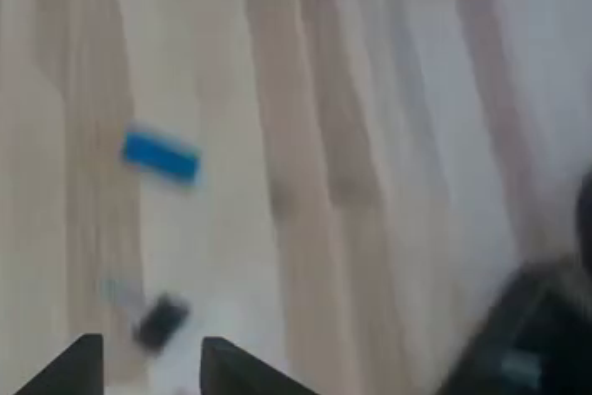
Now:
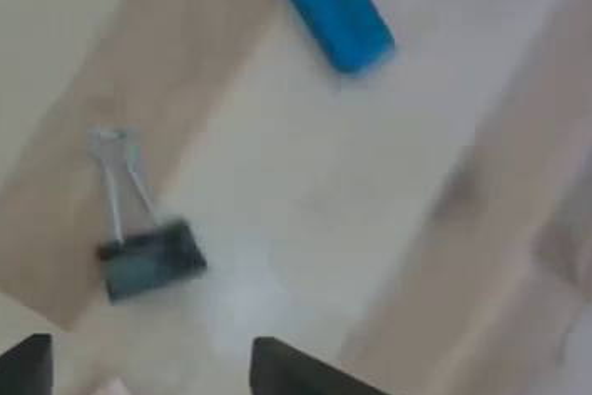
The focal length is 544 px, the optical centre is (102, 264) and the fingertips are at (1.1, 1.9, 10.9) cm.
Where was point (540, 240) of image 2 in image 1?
[332, 194]
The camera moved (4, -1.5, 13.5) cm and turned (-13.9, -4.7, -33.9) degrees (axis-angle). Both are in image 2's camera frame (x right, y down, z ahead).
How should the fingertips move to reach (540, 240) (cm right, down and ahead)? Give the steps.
Same point in image 1: (332, 194)
Lens distortion: small
Corrected for the turn = (332, 194) rotated by (13.9, 4.7, 33.9) degrees = (432, 224)
Parallax in x = 432 - 540 = -108 px
Pixels from centre = 432 - 102 = 330 px
Depth = (focal length * move right - pixels from centre * move ahead) / parallax = (544 * 4 - 330 * 13.5) / (-108) = (2176 - 4455) / (-108) = -2279 / (-108) = 21.1 cm
Right of the camera ~ 17.3 cm
Down from the camera ~ -1.0 cm
From the fingertips = (right, down, depth) - fingertips = (17.3, -1.0, 21.1) - (1.1, 1.9, 10.9) = (16.2, -2.9, 10.2) cm
Between the fingers? no
